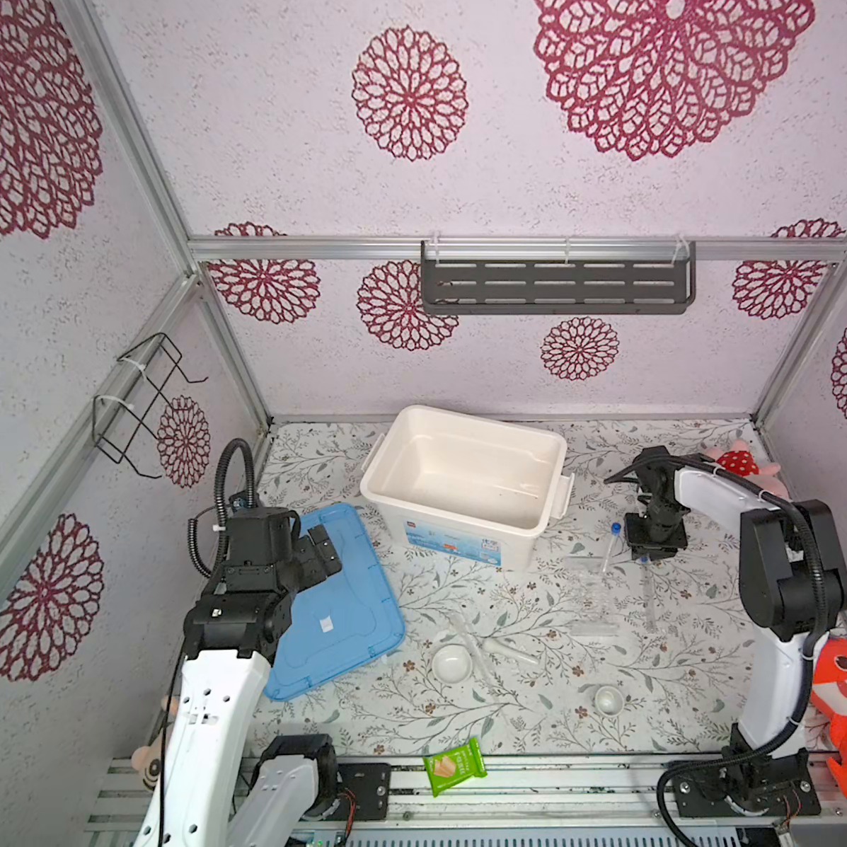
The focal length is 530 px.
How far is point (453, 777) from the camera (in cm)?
76.3
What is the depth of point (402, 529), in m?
0.955
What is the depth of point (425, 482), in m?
1.125
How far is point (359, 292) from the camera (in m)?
1.035
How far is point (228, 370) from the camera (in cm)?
112.7
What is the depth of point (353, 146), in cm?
83.3
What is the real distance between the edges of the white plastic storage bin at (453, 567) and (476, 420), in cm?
28.0
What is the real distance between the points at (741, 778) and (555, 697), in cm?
27.9
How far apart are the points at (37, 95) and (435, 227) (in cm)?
54.3
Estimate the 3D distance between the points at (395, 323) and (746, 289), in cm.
70.7
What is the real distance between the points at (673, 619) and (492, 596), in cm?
32.1
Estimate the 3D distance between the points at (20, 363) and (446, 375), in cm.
73.1
